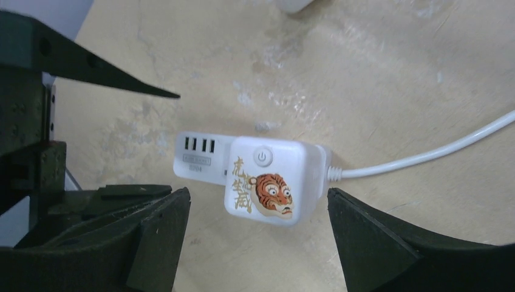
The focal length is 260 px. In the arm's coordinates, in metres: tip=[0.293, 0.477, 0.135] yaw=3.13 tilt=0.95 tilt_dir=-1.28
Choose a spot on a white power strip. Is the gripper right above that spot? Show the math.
White power strip: pixel (271, 170)
Where the gripper would land: (274, 192)
Error right in the picture: about -0.002 m
Error up in the picture: about 0.015 m
Picture right, in the arm's axes = (cos(yaw), sin(yaw)) = (cos(3.13), sin(3.13)) = (-1.000, 0.012)
Picture up, in the arm's axes = (-sin(yaw), cos(yaw)) = (-0.012, -1.000)
Move = error right * picture right + error up * picture up = -0.002 * (-1.000, 0.012) + 0.015 * (-0.012, -1.000) = (0.002, -0.015) m
Goal = tip + move = (0.293, 0.477) + (0.002, -0.015) = (0.295, 0.462) m
Distance to move = sqrt(0.002^2 + (-0.015)^2) = 0.015 m
Lined up (within 0.02 m)? 0.015 < 0.02, so yes
